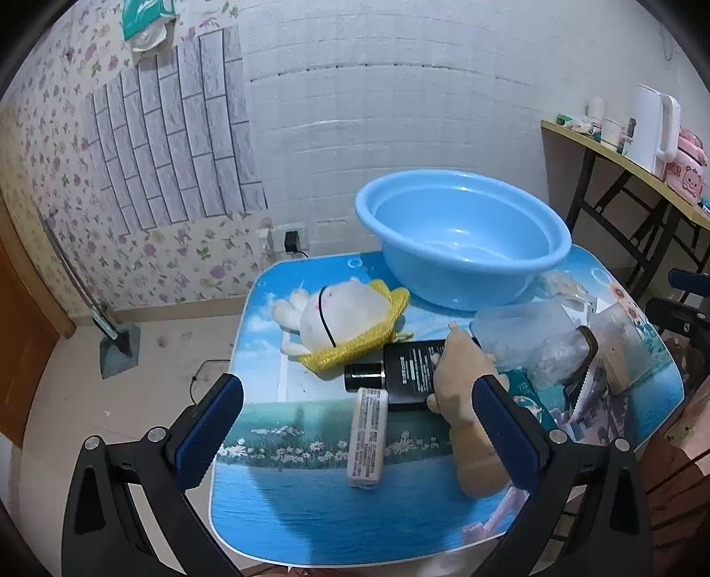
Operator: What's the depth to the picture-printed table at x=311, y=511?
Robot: ~15.0 centimeters.
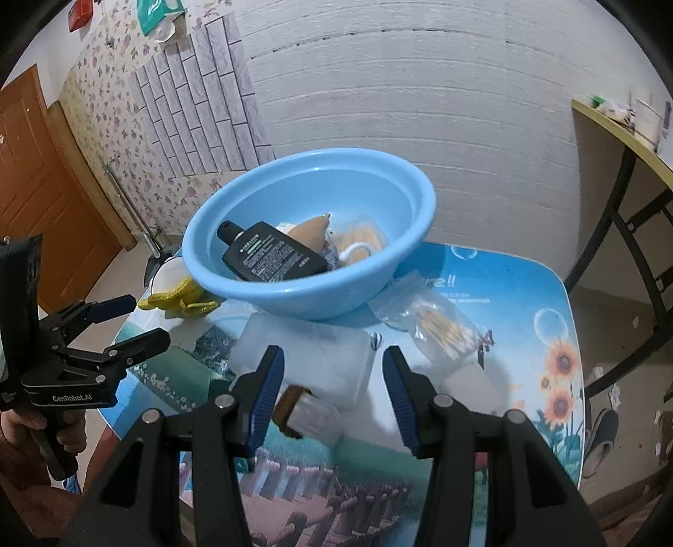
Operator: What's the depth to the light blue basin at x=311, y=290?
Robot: ~15.7 centimeters.
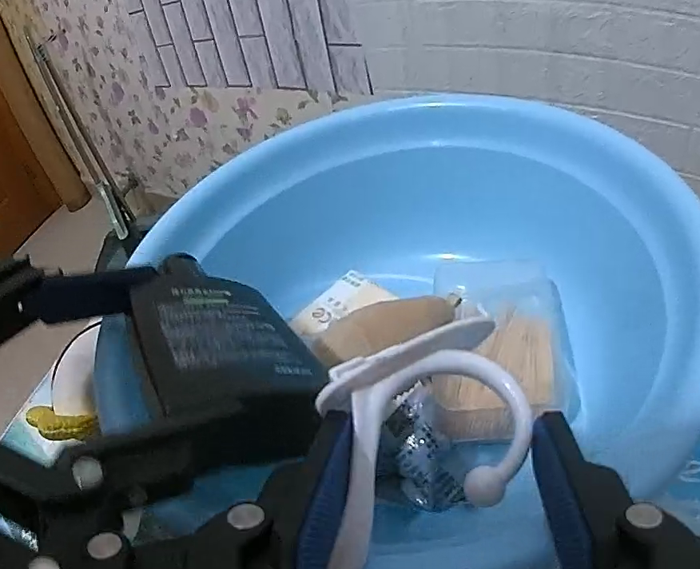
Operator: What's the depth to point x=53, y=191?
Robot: ~191.6 centimeters.
